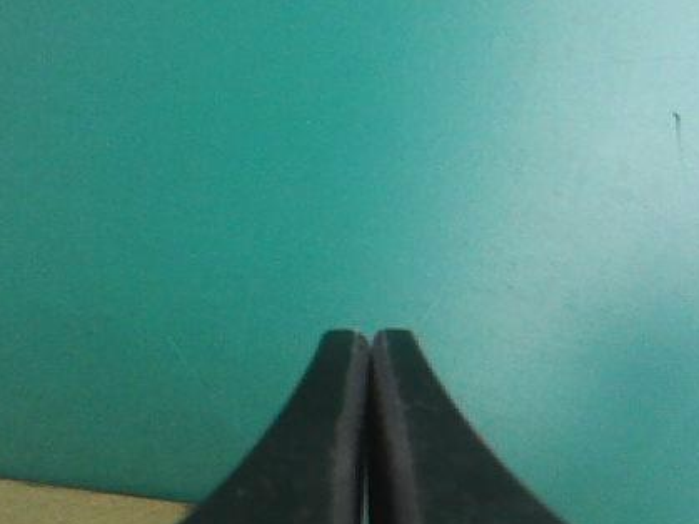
[INFO] the spot at pixel column 434, row 403 camera range (millimetres): 98
[INFO] extra camera distance the spot at pixel column 45, row 394 compared to the spot at pixel column 354, row 137 (millimetres): 47
[INFO] the spot at pixel column 149, row 29 observed depth (millimetres): 340
[INFO] the spot at pixel column 85, row 356 z-depth (millimetres): 341
[INFO] camera range to the spot at pixel column 167, row 127 (millimetres): 333
[INFO] line length the spot at pixel column 45, row 394 to the spot at pixel column 149, row 29 (millimetres): 156
